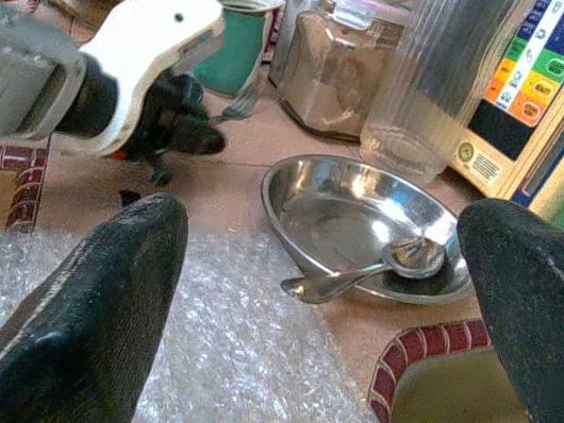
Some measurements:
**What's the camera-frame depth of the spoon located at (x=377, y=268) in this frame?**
10.1in

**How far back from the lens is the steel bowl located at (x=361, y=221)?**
13.2in

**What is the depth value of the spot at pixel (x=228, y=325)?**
7.9in

